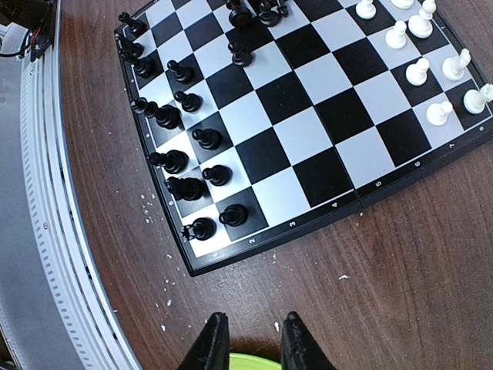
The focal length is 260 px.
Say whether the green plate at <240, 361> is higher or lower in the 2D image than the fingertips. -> In the 2D image, the green plate at <240, 361> appears lower than the fingertips.
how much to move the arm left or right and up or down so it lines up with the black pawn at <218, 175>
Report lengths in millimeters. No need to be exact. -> Translate 25 mm left and 18 mm up.
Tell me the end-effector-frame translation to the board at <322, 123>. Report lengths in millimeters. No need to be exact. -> 47 mm right, 55 mm up and 111 mm forward, gripper frame.
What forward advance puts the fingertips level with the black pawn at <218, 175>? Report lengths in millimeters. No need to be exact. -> 109 mm.
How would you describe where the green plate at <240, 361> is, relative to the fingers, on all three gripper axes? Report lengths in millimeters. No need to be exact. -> Travel 10 mm left, 131 mm down and 50 mm forward.
